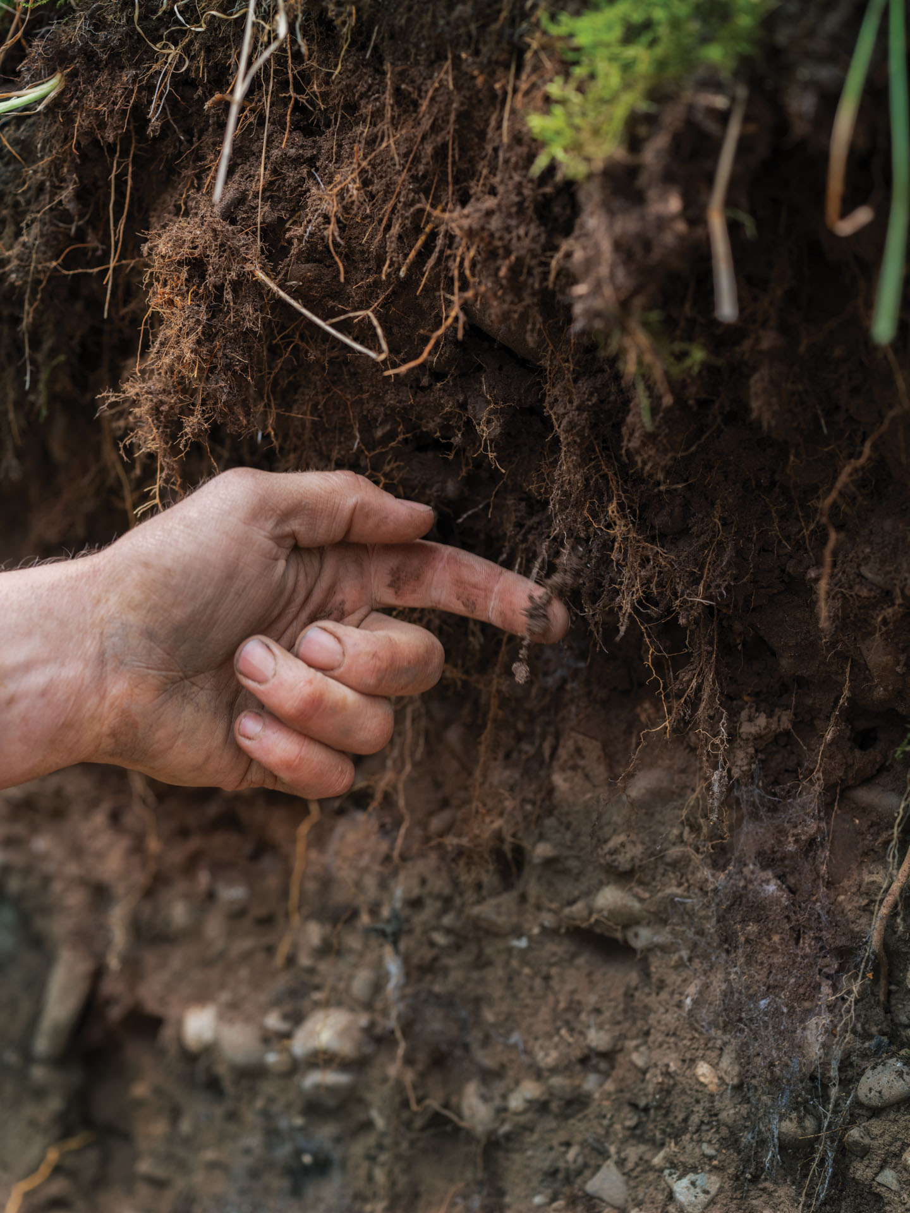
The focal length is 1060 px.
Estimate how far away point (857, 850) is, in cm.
48.6
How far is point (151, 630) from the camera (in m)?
0.481
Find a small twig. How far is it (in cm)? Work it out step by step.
Pixel: (720, 217)
Opposite edges: (720, 319), (739, 84)
Size in pixels = √((739 − 720)² + (319 − 84)²) = 236 px
Physical size ≈ 8.0 cm
Depth = focal length × physical size / size in pixels = 1060 × 8.0 / 236 = 35.9 cm
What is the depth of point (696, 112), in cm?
36.3
